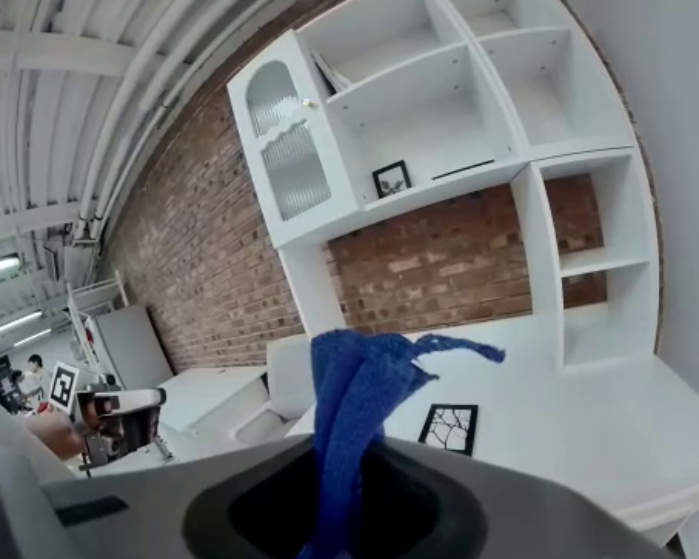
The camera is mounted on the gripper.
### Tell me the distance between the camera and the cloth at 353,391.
Somewhere near 3.0 in.

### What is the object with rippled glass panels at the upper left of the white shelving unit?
It is a white cabinet door with a small round knob.

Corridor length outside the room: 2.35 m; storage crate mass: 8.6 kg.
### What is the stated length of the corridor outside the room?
The stated length of the corridor is 2.35 m.

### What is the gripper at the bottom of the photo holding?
A blue cloth

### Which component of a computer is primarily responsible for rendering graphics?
The graphics processing unit (GPU)

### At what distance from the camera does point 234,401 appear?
About 38.7 in from the camera.

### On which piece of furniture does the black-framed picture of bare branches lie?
On the white desk

